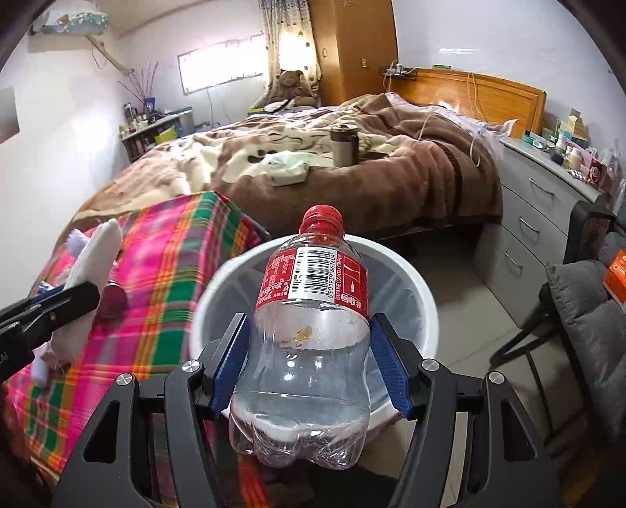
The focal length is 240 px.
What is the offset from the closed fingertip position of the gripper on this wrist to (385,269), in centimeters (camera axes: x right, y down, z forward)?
(9.0, -2.4, 14.2)

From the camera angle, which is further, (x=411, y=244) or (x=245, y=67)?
(x=245, y=67)

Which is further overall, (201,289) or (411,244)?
(411,244)

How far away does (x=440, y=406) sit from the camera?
0.170ft

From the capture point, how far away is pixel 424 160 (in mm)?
608

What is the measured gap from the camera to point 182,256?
309 mm

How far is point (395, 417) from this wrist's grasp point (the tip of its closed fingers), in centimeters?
10.1

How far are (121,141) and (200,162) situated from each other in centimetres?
196.6

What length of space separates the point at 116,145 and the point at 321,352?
2669 mm

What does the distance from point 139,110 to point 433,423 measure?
10.212 ft

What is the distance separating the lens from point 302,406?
73 millimetres

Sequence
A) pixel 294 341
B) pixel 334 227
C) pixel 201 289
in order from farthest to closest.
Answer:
1. pixel 201 289
2. pixel 334 227
3. pixel 294 341

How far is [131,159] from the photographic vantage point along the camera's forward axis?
1.881 meters

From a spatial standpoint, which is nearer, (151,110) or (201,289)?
(201,289)

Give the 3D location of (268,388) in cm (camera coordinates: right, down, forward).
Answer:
(-1.4, 4.8, 8.0)

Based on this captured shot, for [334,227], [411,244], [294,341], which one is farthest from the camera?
[411,244]

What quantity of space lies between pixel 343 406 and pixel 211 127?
2871 mm

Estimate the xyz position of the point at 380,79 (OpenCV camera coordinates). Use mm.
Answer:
(621, -1528, 1558)

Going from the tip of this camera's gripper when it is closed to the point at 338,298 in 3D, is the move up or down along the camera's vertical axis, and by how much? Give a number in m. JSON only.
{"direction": "up", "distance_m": 0.020}

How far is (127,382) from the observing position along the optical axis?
0.187 ft

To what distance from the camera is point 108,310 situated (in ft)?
0.722

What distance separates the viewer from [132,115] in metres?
1.743

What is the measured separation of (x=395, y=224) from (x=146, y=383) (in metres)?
0.675

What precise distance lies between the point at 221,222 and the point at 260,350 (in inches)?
15.22

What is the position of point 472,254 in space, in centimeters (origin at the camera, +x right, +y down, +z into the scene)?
(71.4, -2.1, 86.1)

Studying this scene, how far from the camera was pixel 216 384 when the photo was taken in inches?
2.65

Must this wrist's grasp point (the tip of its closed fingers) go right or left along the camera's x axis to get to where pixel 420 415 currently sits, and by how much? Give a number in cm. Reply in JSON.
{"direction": "right", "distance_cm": 3.5}
